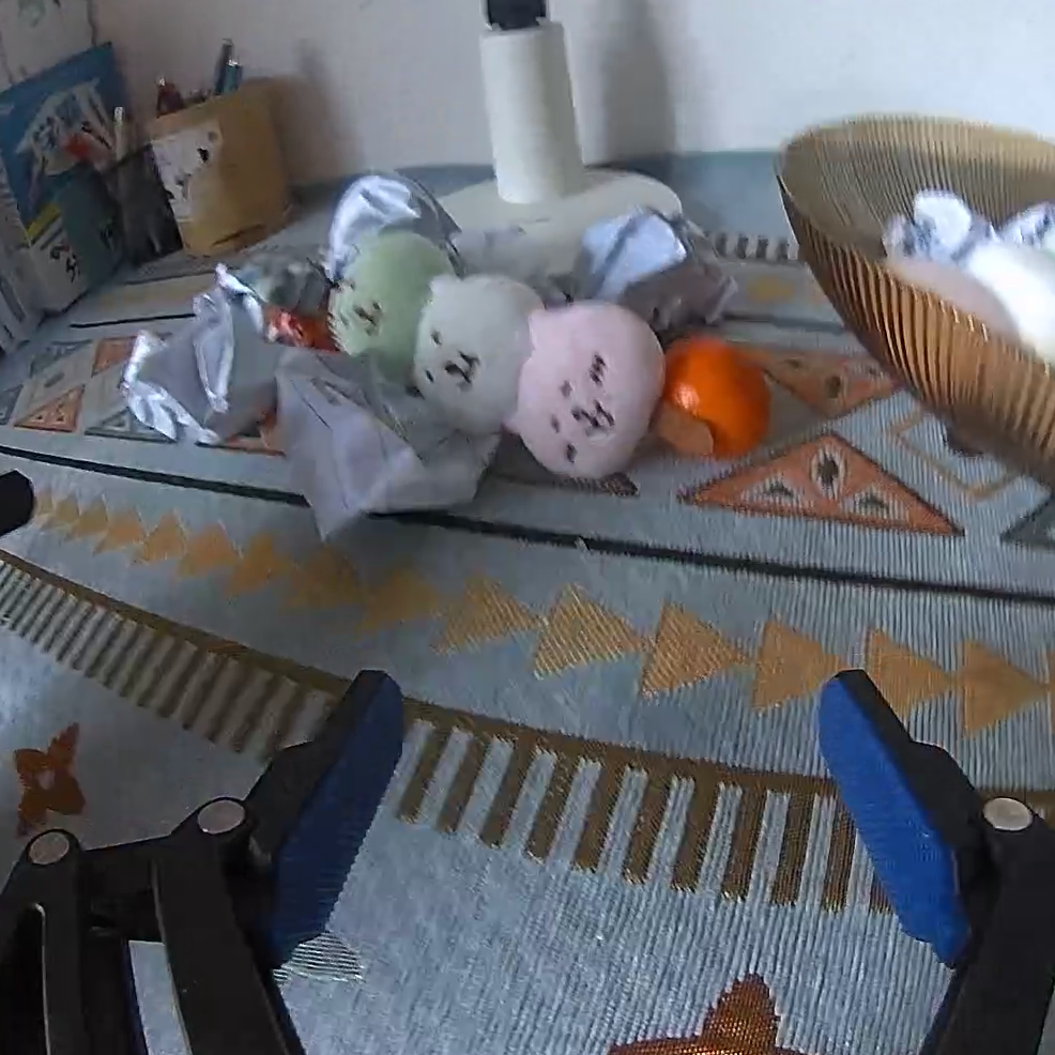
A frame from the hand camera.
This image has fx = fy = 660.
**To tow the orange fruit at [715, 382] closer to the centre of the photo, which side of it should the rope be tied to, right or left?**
left

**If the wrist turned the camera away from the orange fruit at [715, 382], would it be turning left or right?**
left

